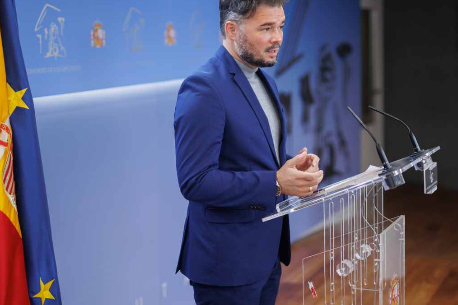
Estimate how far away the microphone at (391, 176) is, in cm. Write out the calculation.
Edge pixels: (349, 106), (387, 189)
Physical size parallel to the image plane ≈ 23.5 cm
Size in the image = √((387 - 349)² + (189 - 106)²) = 91 px
Focal length ≈ 620 px
Distance from the camera = focal length · physical size / size in the image = 620 · 23.5 / 91 = 160.1 cm
